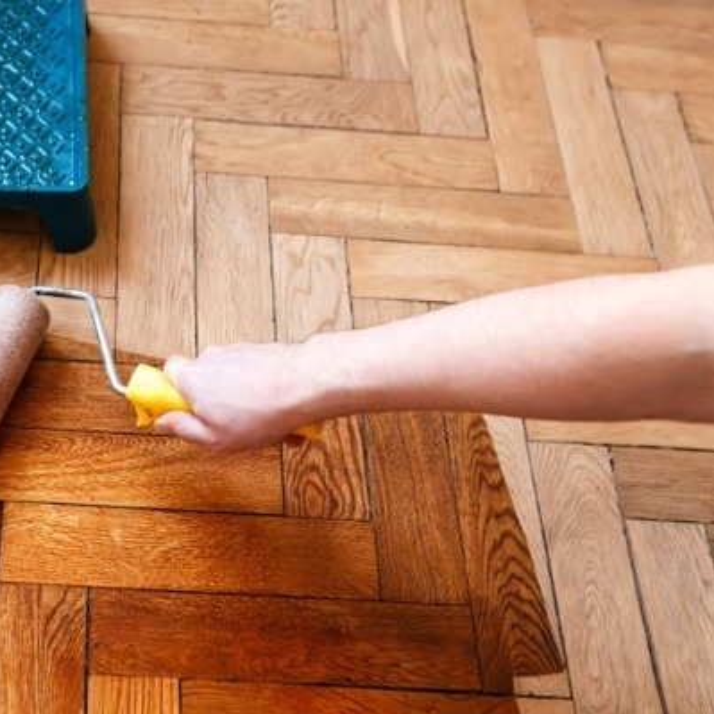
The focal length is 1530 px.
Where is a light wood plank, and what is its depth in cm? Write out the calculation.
Position in the image: (187, 550)
Opposite edges: (0, 543), (373, 561)
Size in pixels = sqrt((373 - 0)^2 + (561 - 543)^2) = 373 px
Actual size: about 29.0 cm
Distance from the camera = focal length * actual size / size in pixels = 1530 * 29.0 / 373 = 119.0 cm
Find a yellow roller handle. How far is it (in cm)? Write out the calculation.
Position in the image: (170, 399)
Opposite edges: (127, 387), (319, 439)
Size in pixels = sqrt((319 - 127)^2 + (439 - 387)^2) = 199 px
Actual size: about 14.5 cm
Distance from the camera = focal length * actual size / size in pixels = 1530 * 14.5 / 199 = 111.5 cm
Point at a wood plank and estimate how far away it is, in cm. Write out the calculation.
Position in the image: (281, 641)
Opposite edges: (92, 630), (475, 652)
Size in pixels = sqrt((475 - 92)^2 + (652 - 630)^2) = 384 px
Actual size: about 29.3 cm
Distance from the camera = focal length * actual size / size in pixels = 1530 * 29.3 / 384 = 116.7 cm
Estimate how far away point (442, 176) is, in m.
1.391
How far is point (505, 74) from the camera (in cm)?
145.7
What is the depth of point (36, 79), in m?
1.332
